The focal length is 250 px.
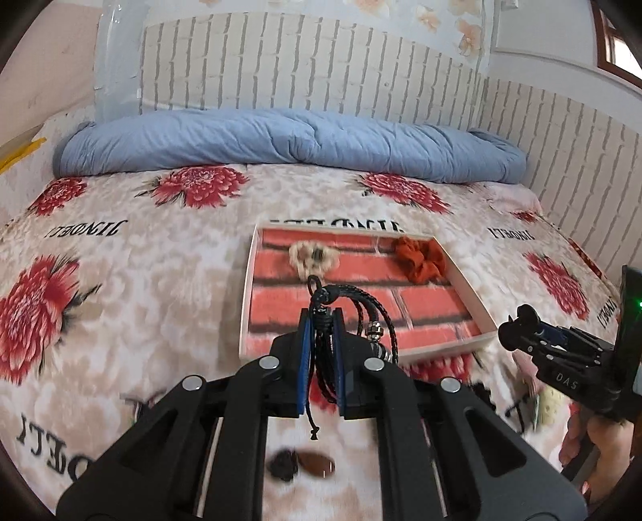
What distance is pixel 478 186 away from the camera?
0.845 meters

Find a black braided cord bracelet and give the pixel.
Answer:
[353, 309]

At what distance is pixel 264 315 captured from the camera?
0.935ft

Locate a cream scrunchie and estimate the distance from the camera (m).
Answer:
(313, 257), 0.356 m

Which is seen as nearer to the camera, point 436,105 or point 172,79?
point 172,79

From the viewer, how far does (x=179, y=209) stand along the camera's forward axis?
17.84 inches

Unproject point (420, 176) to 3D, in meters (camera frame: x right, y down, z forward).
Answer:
(0.362, -0.288, 0.818)

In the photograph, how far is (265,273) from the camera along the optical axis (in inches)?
13.54

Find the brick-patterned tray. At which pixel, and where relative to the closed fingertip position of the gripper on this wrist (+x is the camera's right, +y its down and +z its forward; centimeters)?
(246, 297), offset (-8.4, 1.2, 13.8)

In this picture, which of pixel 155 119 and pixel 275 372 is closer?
pixel 275 372

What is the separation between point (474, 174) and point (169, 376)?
3.577ft

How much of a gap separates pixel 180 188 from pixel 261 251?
1.067 ft

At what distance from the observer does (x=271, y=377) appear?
7.0 centimetres

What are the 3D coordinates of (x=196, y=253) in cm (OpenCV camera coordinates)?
(-19.3, -0.2, 35.0)

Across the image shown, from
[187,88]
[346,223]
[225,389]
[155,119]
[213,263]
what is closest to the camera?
[225,389]

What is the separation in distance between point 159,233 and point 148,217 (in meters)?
0.080

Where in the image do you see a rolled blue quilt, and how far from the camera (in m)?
(281,140), 0.684 m

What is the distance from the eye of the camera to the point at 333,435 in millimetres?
188

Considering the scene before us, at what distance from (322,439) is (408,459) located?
19.5 cm

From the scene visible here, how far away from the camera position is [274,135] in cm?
67.5

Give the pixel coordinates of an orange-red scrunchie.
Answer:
(421, 259)

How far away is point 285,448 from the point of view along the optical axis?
0.171m
